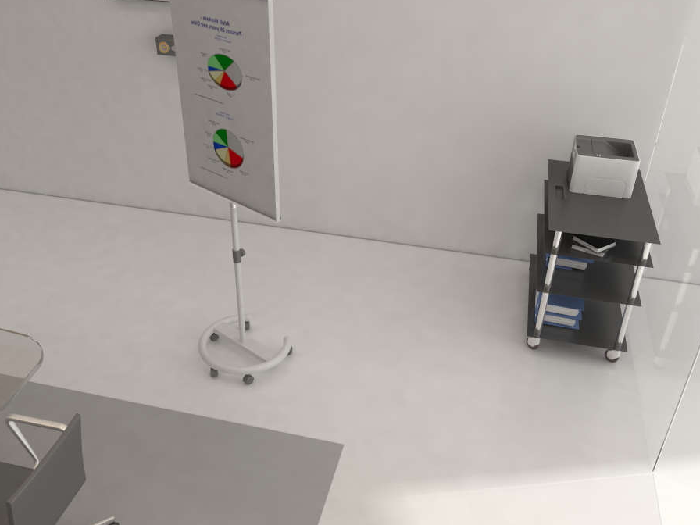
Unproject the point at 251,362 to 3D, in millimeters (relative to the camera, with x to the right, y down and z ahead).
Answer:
(-583, 588, 4069)

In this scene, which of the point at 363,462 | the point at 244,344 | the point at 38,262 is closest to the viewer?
the point at 363,462

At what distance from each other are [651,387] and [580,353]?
1.86 feet

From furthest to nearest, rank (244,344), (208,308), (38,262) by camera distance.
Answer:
(38,262)
(208,308)
(244,344)

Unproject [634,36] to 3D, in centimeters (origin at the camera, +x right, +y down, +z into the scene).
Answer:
(170, -135, 419)

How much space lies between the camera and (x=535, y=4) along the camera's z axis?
13.9 feet

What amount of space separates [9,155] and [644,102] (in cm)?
486

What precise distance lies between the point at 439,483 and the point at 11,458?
2.11 metres

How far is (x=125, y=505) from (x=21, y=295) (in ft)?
6.69

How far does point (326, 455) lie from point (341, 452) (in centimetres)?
7

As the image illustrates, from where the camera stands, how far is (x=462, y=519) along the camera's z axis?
10.4 ft

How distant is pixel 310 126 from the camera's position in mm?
4968

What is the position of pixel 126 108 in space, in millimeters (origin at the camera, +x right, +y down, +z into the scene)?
(-1701, -1166, 5242)

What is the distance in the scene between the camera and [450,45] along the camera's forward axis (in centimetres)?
446

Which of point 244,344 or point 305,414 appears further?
point 244,344

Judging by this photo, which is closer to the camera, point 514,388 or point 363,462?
point 363,462

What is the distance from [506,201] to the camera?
16.1ft

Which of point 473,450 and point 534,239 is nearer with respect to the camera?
point 473,450

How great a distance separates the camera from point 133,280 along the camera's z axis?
4.77 m

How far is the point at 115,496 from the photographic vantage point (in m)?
3.22

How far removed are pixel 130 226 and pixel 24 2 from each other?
5.81 ft

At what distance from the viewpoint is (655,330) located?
12.4 feet

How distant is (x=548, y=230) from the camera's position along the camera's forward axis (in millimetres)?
3753
